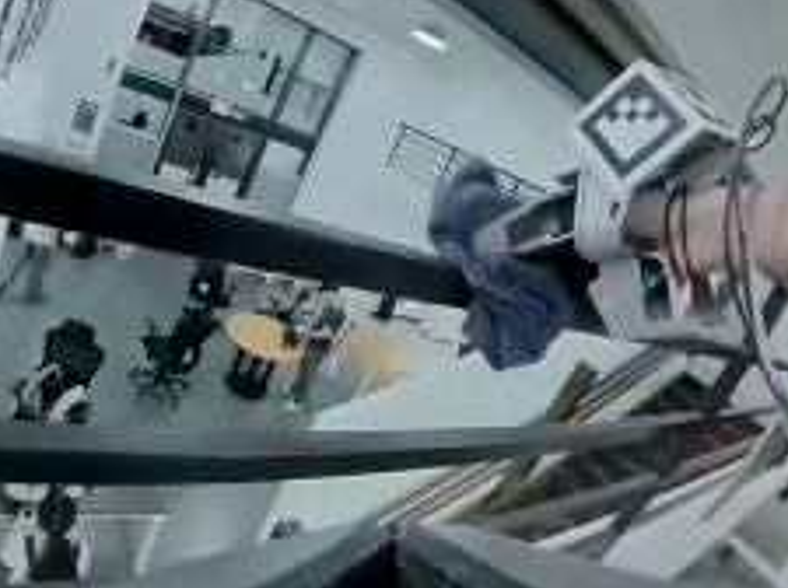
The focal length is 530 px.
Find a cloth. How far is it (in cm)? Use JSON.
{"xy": [523, 306], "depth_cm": 37.1}
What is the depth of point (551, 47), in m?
0.359
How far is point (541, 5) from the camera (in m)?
0.331
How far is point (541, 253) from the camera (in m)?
0.357
